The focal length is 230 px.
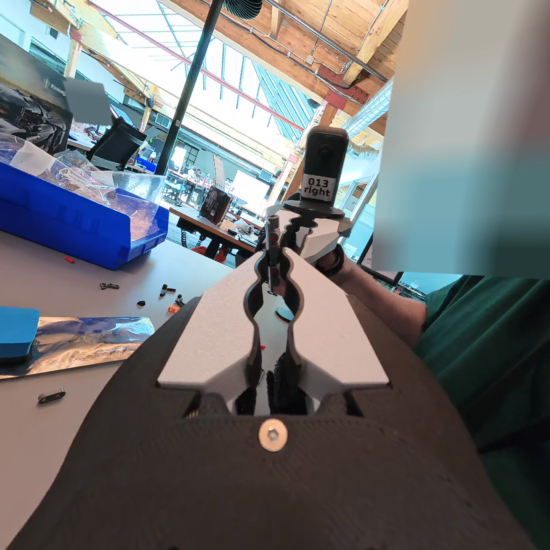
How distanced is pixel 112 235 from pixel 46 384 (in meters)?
0.244

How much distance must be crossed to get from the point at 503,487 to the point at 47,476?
32.1 centimetres

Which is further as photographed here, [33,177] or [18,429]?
[33,177]

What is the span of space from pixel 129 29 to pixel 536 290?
7231 mm

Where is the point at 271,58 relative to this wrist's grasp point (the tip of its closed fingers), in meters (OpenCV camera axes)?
(-0.054, -3.267, 3.349)

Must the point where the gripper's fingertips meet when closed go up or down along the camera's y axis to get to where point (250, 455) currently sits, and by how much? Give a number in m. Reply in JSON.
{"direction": "down", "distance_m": 0.052}

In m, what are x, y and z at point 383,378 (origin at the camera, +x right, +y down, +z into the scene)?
(0.030, 0.029, 0.064)

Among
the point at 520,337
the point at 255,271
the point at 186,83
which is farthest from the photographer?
the point at 186,83

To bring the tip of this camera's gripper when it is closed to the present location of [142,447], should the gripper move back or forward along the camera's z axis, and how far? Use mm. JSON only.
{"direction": "back", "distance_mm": 104}

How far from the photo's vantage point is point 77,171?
43.8 centimetres

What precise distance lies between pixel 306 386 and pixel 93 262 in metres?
0.441

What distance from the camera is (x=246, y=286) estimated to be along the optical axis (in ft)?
0.329

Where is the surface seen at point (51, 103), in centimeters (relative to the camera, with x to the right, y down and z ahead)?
(-45.7, -35.1, 47.2)

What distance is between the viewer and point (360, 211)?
4151 mm

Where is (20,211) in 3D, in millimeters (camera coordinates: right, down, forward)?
(-376, -93, 341)

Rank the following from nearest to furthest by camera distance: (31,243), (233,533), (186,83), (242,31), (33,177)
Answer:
(233,533)
(33,177)
(31,243)
(186,83)
(242,31)

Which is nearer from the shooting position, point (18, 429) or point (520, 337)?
point (18, 429)

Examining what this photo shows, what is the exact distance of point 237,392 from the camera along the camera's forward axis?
0.074 m

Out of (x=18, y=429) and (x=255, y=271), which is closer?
(x=255, y=271)

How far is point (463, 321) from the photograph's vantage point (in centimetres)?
27.6

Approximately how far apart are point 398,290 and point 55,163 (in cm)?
480.5

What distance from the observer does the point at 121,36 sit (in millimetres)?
4895

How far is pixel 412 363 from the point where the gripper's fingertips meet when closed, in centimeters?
10.2

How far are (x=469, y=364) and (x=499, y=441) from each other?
0.065m

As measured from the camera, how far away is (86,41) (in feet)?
15.879

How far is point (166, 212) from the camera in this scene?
0.548m

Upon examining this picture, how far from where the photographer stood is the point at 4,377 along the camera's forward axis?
17.8 cm
